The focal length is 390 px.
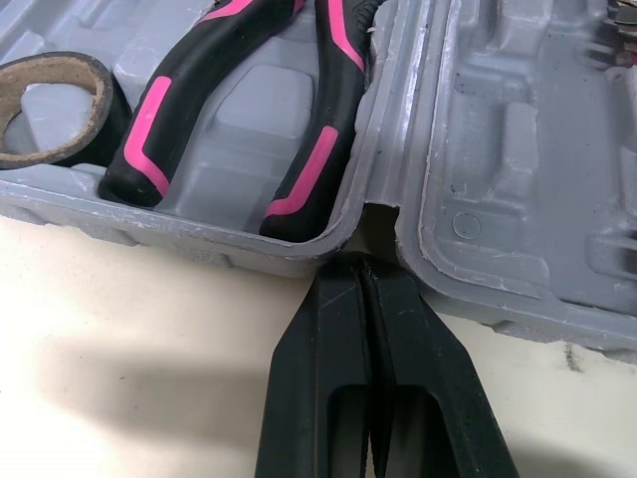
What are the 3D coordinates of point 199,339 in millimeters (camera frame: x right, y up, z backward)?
(-28, -24, -92)

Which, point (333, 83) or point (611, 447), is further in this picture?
point (333, 83)

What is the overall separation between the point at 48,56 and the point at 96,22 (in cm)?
2.4

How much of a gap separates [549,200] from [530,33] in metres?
0.060

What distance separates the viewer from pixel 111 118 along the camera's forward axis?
0.343 feet

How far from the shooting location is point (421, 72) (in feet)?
0.352

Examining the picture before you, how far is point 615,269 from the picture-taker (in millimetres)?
95

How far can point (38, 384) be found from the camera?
0.087 meters

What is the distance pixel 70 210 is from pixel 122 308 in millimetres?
26

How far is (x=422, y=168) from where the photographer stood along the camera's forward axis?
0.300 ft

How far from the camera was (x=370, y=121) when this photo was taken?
10.0 centimetres

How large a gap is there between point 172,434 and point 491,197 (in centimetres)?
9.4

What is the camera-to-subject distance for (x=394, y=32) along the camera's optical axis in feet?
0.378

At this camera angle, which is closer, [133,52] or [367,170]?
[367,170]

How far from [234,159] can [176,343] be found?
4.9cm

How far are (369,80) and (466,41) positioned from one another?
0.036m

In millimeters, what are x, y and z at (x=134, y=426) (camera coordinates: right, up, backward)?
(-40, -41, -84)

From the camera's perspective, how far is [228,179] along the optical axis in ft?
0.338

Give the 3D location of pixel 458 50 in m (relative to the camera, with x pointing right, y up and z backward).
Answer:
(0.043, 0.058, -0.120)

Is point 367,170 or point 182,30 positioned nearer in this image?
point 367,170

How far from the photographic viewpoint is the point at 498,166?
10.5cm
